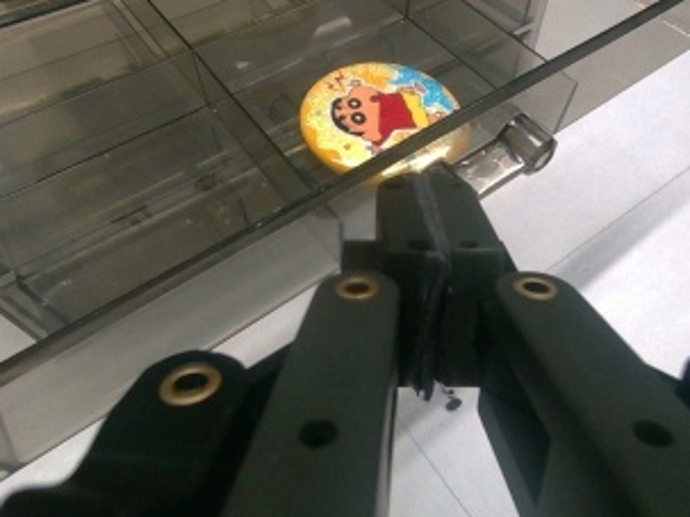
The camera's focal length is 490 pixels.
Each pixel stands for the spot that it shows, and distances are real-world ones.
The straight-line distance between the spot at (508,383) and the spot at (367,265) is 3.4 centimetres.
Of the spot at (495,342) and the spot at (456,468), the one farther from the camera is the spot at (456,468).
The range from the camera to the spot at (504,294) is 7.7 centimetres.
